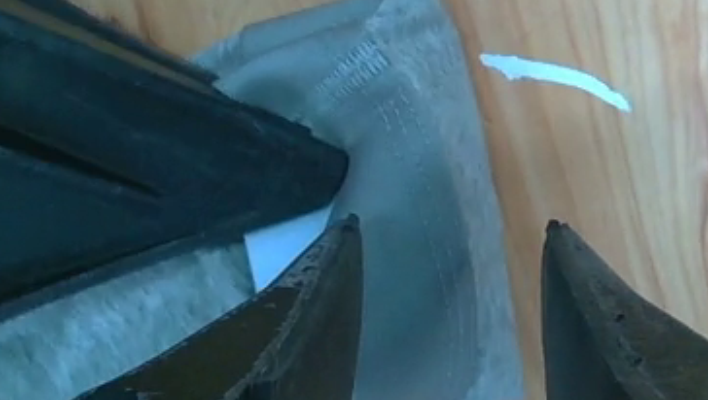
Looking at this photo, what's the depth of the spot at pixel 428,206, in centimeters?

approx. 18.6 cm

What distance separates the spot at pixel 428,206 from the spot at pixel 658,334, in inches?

approx. 3.8 in

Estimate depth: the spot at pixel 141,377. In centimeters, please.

approx. 8.6 cm

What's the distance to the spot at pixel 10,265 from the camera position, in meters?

approx. 0.168 m

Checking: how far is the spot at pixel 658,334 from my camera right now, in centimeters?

approx. 9.3 cm

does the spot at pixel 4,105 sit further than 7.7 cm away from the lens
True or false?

true

